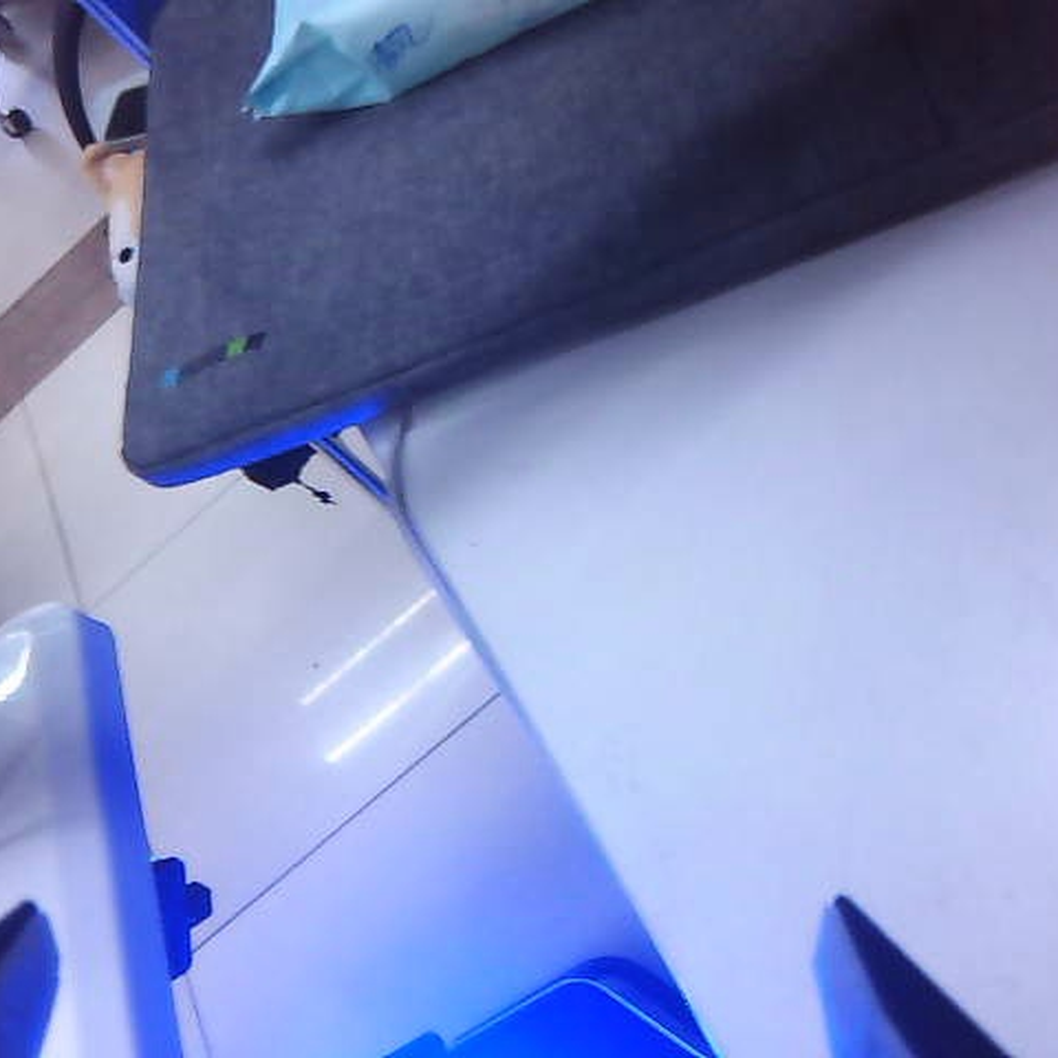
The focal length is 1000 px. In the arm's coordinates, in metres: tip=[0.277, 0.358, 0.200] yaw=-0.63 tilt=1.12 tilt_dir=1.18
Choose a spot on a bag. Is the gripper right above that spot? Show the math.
Bag: pixel (344, 54)
Spot straight below the gripper: (826, 1032)
Offset right in the picture ~ -0.126 m
Offset up in the picture ~ 0.327 m
Picture right, in the arm's axes = (cos(yaw), sin(yaw)) = (cos(-0.63), sin(-0.63)) = (0.808, -0.589)
Picture up, in the arm's axes = (-sin(yaw), cos(yaw)) = (0.589, 0.808)
Move = offset right * picture right + offset up * picture up = -0.126 * (0.808, -0.589) + 0.327 * (0.589, 0.808) = (0.091, 0.338) m
New position = tip + move = (0.277, 0.358) + (0.091, 0.338) = (0.368, 0.696) m
Distance to move = sqrt(0.091**2 + 0.338**2) = 0.350 m
Lined up (within 0.02 m)? 0.350 >= 0.02, so no
